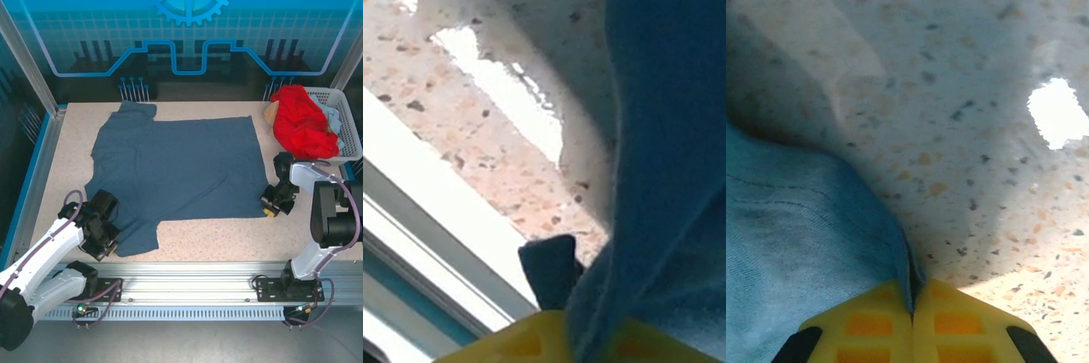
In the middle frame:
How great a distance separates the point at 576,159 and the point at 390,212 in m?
0.052

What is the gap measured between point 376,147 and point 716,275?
81 millimetres

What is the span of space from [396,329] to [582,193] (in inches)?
2.46

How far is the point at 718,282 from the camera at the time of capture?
14.3 centimetres

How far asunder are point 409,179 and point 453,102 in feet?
0.111

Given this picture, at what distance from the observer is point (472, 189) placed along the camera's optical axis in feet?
0.464

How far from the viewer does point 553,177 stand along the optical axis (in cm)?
13.9

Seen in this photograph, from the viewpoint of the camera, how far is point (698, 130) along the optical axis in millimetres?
115

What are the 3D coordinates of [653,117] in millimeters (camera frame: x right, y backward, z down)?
(19, -113, -11)

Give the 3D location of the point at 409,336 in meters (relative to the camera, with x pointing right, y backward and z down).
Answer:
(-0.034, -0.171, 0.039)

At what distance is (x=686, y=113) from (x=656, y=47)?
0.043 feet

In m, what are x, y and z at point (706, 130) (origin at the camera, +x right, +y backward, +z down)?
(0.029, -0.116, -0.009)

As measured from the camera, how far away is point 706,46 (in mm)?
115

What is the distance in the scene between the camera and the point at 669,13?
112 millimetres

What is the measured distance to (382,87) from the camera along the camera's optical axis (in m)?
0.127

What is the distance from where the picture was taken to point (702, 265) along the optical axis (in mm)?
137

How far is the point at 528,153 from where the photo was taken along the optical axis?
0.446ft
